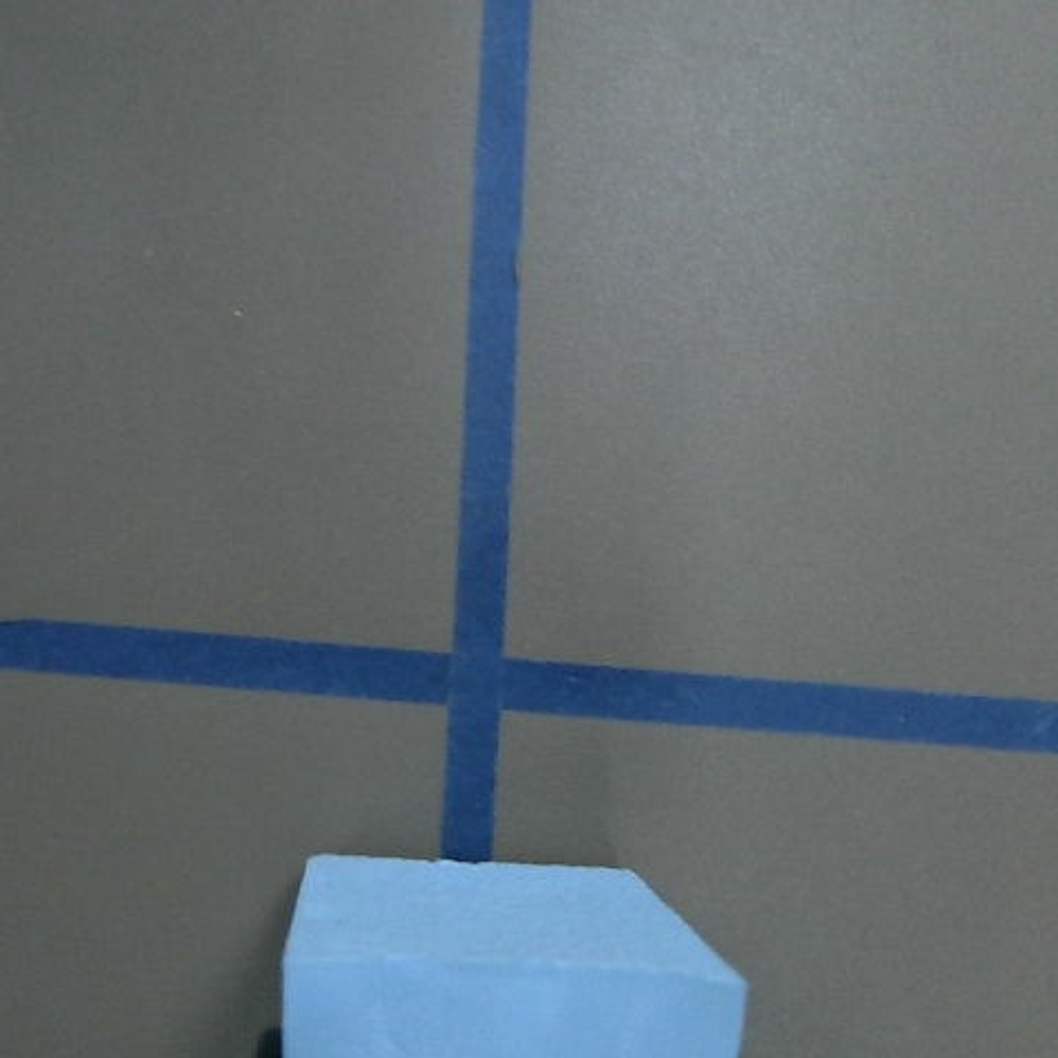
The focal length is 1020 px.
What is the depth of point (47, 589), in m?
0.195
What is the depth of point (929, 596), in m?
0.197
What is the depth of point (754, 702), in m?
0.194
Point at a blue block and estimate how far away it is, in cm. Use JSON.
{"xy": [413, 959], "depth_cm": 13.3}
